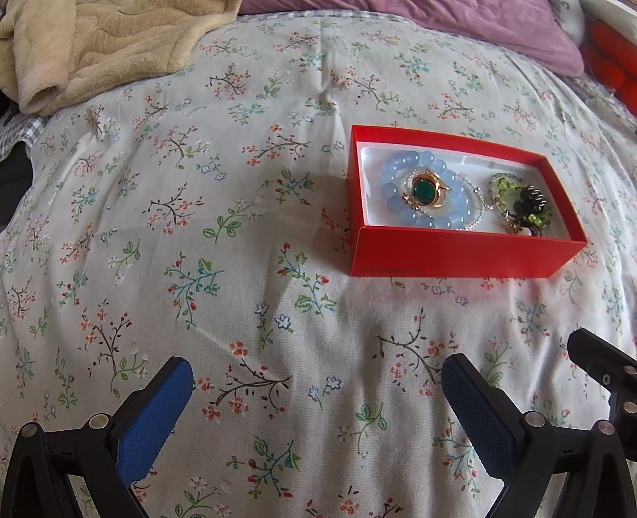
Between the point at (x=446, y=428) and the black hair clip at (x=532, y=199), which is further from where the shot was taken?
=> The farther one is the black hair clip at (x=532, y=199).
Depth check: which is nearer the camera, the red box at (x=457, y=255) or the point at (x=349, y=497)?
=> It looks like the point at (x=349, y=497) is nearer.
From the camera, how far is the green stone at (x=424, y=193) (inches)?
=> Depth: 6.9 in.
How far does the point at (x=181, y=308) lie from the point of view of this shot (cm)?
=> Roughly 18.1 cm.
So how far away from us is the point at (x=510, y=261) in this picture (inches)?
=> I'd estimate 6.9 in.
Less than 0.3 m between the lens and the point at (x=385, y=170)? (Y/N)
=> Y
